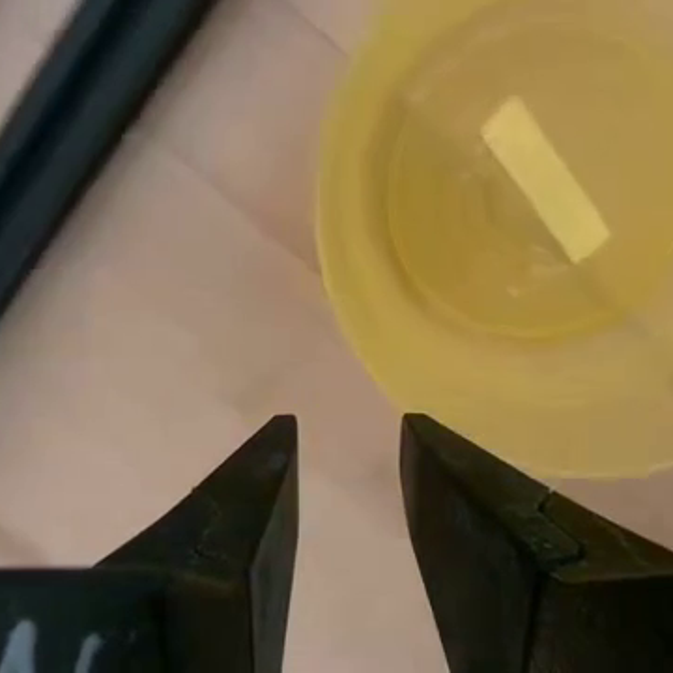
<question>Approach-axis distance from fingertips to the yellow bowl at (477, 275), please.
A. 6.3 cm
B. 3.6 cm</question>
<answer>A</answer>
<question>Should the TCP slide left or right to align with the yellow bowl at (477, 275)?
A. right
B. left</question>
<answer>A</answer>
